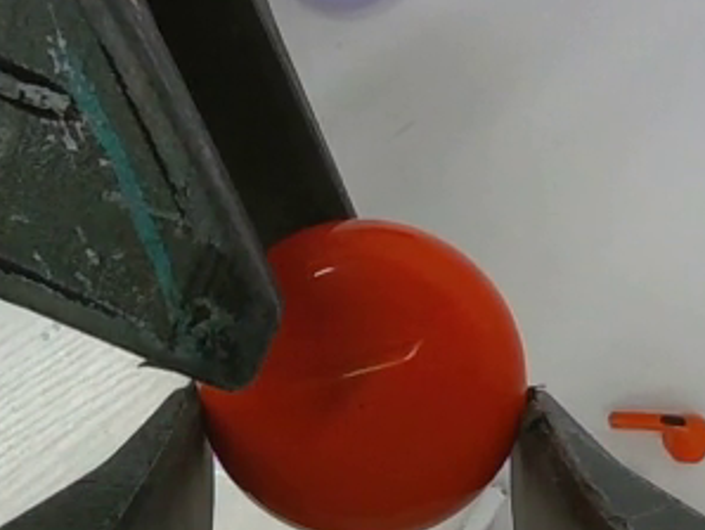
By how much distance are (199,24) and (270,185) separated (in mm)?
27

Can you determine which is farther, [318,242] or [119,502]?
[318,242]

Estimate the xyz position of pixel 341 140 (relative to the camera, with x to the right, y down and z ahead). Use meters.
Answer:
(-0.003, -0.043, 0.322)

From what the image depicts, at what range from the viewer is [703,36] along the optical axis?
33.1 cm

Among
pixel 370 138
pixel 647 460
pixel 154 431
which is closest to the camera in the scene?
pixel 154 431

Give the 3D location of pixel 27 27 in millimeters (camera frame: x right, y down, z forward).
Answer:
(-35, -25, 101)

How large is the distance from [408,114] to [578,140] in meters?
0.06

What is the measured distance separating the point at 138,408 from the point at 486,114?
0.15 metres

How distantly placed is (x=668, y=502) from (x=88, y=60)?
0.08m

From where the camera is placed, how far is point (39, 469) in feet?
0.97

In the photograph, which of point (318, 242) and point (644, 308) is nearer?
point (318, 242)

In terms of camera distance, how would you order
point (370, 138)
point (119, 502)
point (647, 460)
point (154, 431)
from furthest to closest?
point (370, 138)
point (647, 460)
point (154, 431)
point (119, 502)

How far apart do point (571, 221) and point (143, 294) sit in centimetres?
23.2

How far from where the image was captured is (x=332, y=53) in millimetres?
329

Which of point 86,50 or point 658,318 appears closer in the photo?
point 86,50

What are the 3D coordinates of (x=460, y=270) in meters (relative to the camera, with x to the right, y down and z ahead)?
(0.015, 0.001, 0.131)

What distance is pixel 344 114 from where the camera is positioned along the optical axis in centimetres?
32.4

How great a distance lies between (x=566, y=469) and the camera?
0.11 metres

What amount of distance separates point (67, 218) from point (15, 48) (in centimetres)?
1.9

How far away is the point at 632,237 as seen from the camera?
314 millimetres

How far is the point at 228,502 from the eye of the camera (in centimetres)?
29.5

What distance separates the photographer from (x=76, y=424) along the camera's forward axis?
301 mm

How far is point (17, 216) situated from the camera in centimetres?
10.6
